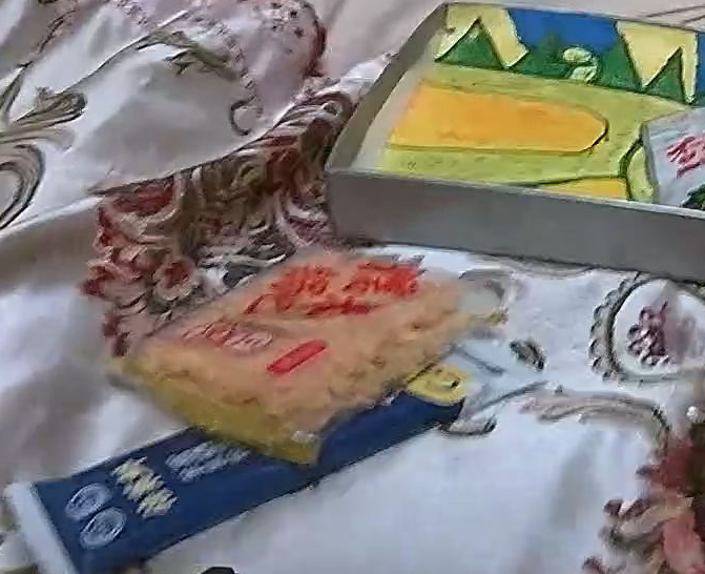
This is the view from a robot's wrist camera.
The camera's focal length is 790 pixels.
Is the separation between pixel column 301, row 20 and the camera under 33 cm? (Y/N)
N
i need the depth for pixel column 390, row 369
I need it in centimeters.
approx. 23.6 cm
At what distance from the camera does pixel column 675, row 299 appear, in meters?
approx. 0.303 m
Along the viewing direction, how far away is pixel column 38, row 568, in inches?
approx. 7.1 in
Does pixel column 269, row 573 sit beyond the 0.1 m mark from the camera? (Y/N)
Y
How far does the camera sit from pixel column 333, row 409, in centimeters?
approx. 21.7 cm
